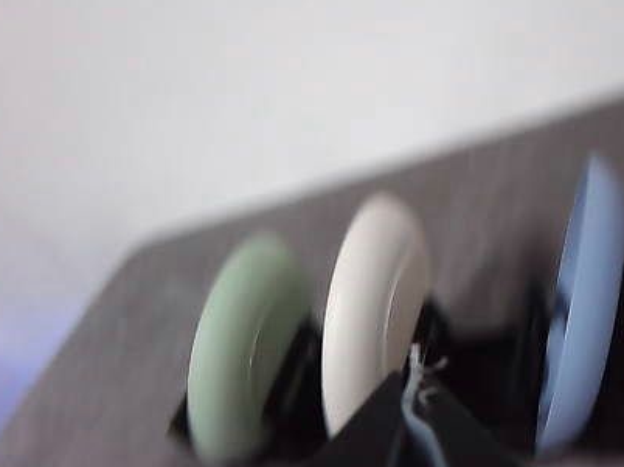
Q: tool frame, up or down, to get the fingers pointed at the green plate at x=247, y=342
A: down
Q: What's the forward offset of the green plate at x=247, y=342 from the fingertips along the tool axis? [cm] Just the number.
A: 36.7
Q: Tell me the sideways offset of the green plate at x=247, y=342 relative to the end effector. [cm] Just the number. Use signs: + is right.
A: -12.8
